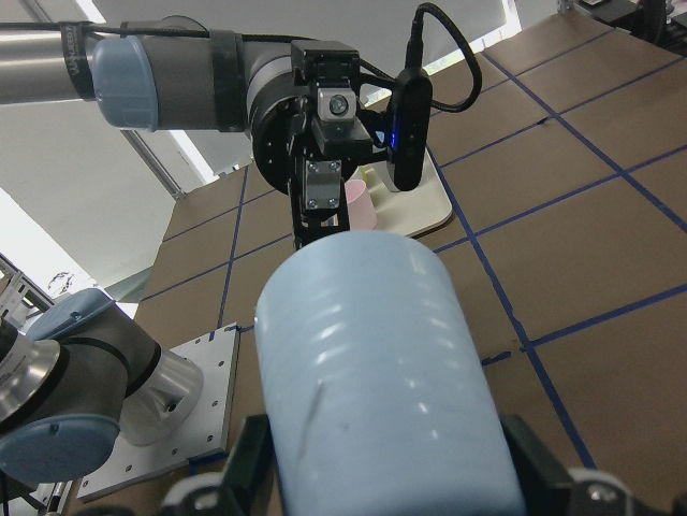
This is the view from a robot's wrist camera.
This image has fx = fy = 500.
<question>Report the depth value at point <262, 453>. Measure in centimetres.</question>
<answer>~13.3 centimetres</answer>
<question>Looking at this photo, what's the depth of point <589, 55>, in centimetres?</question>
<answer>~104.5 centimetres</answer>
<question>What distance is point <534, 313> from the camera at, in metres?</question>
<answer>~0.632 metres</answer>
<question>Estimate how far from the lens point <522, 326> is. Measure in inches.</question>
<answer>~24.6 inches</answer>
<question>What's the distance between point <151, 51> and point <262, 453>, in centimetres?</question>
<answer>~35.6 centimetres</answer>
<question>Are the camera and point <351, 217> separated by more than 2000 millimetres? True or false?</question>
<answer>false</answer>
